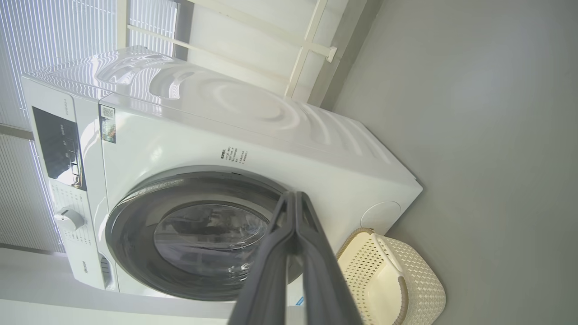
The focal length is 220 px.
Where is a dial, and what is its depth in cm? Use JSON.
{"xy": [68, 219], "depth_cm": 48.7}
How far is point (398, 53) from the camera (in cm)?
81.2
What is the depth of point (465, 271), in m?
0.44
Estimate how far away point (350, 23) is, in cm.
109.2
